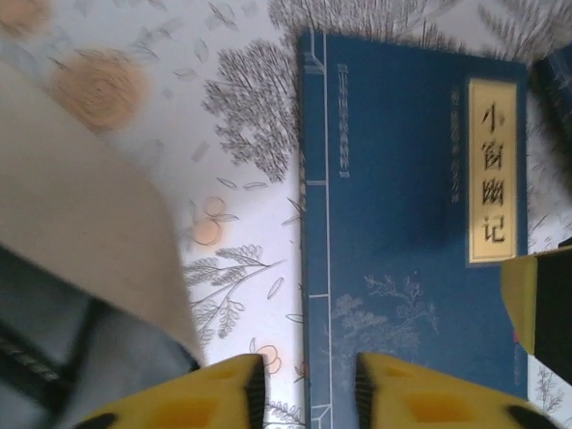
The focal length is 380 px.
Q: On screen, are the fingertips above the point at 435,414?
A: yes
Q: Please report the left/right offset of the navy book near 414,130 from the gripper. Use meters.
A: 0.051m to the right
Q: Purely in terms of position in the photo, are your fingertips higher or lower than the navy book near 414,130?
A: lower
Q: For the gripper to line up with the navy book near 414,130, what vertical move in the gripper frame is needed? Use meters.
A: 0.037m up
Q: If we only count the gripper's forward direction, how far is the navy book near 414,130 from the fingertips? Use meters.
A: around 0.112m
